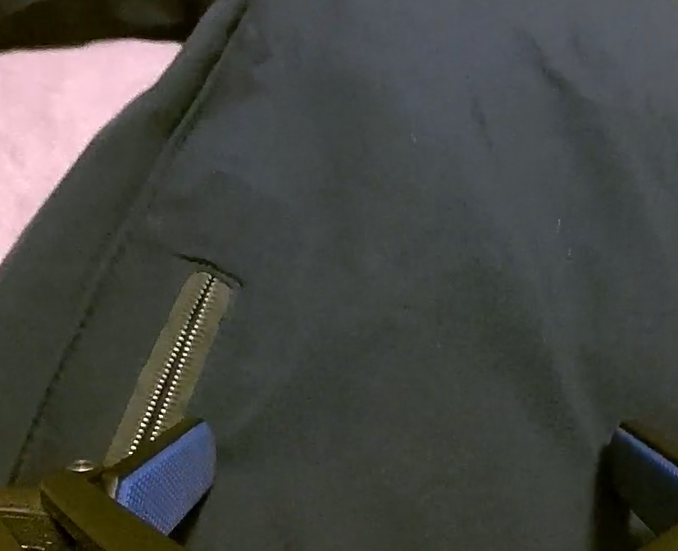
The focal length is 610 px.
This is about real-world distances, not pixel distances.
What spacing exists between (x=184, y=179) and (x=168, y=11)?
12.6cm

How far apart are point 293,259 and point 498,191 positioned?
7.2cm

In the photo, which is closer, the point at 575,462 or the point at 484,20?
the point at 575,462

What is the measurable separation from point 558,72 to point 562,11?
0.191ft

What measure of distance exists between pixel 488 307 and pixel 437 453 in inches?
1.83

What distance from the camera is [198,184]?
20.0 centimetres

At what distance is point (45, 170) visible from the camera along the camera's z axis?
23.5 cm

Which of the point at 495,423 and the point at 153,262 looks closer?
the point at 495,423

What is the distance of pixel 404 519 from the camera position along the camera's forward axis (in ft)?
0.459

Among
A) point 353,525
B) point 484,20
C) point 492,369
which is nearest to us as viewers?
point 353,525

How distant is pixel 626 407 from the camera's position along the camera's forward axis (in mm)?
154

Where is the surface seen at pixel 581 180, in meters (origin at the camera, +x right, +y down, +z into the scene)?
(0.086, -0.034, 0.205)

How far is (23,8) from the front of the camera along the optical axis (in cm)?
27.0

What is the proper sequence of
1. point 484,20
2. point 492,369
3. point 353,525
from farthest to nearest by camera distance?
point 484,20 > point 492,369 > point 353,525

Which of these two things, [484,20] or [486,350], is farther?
[484,20]

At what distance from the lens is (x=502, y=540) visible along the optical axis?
13.5cm

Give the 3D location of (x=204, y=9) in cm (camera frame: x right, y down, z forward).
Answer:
(-6.4, -12.0, 25.6)

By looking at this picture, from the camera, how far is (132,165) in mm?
199

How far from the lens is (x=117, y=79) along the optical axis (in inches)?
10.44

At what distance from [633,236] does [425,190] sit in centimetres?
7.3

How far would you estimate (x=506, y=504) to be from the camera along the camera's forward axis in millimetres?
140

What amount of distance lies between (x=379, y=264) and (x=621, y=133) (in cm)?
12.2

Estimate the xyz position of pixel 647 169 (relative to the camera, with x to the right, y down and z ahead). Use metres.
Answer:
(0.117, -0.042, 0.212)
